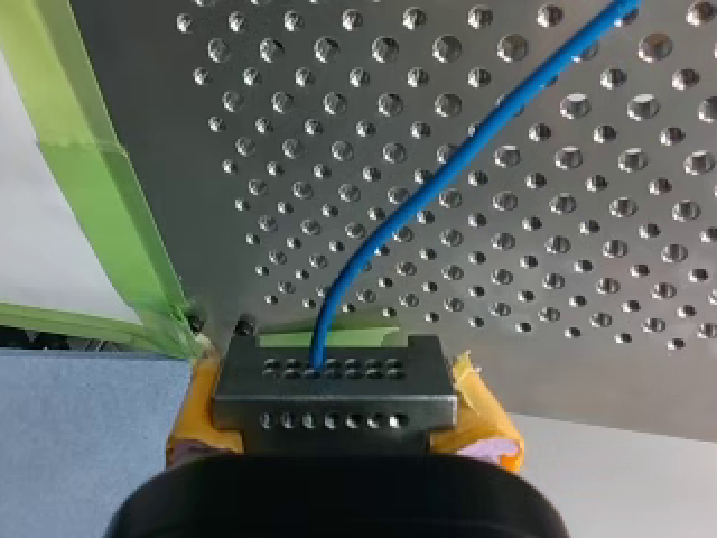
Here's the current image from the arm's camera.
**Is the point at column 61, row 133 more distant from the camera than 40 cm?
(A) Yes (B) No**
B

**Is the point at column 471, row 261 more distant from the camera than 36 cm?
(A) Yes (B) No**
B

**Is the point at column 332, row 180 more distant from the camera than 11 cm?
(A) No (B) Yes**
B

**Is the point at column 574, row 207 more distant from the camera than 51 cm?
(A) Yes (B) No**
B

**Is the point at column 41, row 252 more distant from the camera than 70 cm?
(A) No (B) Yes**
A

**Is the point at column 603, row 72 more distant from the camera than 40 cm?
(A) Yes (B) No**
B

